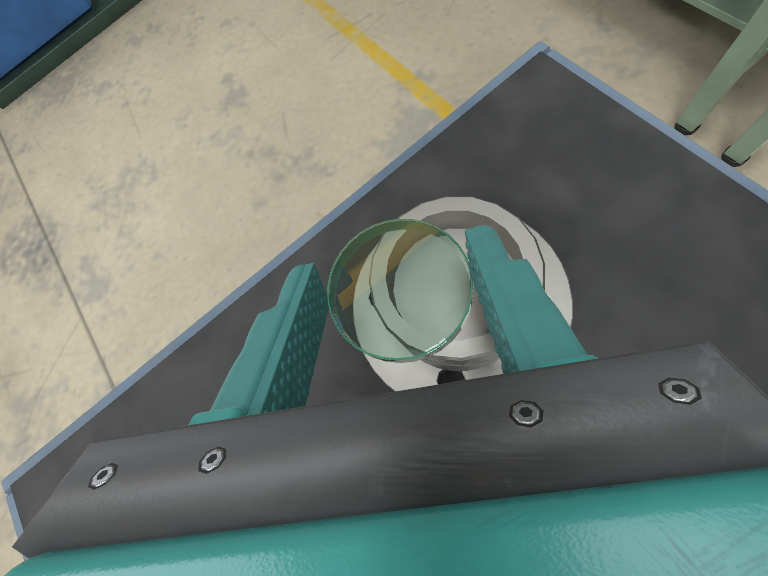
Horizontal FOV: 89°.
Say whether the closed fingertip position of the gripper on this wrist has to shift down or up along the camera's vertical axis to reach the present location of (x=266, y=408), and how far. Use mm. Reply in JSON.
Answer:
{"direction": "down", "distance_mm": 36}

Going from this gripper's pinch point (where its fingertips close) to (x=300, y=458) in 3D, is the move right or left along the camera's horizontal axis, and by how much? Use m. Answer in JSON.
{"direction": "left", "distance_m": 0.016}

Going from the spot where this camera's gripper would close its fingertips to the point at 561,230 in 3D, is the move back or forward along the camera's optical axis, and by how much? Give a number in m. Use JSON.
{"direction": "forward", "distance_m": 0.087}

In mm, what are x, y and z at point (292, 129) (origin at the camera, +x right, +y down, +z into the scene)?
(-335, -580, 1429)

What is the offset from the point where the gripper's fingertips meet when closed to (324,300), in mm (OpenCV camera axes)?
(-27, 13, 1)

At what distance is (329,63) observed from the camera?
1.486 metres

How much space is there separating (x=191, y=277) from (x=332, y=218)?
1222mm

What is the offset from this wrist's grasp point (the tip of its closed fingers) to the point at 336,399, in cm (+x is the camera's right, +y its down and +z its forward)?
(-3.3, 7.6, 8.5)

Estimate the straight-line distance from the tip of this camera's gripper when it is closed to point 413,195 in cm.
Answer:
12.9

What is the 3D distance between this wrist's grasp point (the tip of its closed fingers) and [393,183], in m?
0.138

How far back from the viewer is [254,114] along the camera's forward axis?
4.885 feet

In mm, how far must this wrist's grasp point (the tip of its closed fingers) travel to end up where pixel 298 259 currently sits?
135

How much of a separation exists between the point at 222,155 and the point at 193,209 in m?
0.233

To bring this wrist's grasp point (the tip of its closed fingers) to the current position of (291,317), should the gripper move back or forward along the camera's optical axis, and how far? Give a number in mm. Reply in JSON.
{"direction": "back", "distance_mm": 31}

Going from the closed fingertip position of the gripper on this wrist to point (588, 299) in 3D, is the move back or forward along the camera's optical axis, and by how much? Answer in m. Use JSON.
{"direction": "forward", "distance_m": 0.072}

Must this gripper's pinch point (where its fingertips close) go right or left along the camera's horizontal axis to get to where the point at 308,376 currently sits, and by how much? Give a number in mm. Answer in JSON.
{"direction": "left", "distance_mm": 27}

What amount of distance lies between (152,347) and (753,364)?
1449 millimetres

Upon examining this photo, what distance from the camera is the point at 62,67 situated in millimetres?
1823

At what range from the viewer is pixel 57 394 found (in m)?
1.306

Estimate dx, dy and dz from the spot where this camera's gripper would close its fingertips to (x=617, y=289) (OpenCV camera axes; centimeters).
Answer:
(13.0, 0.9, 7.0)
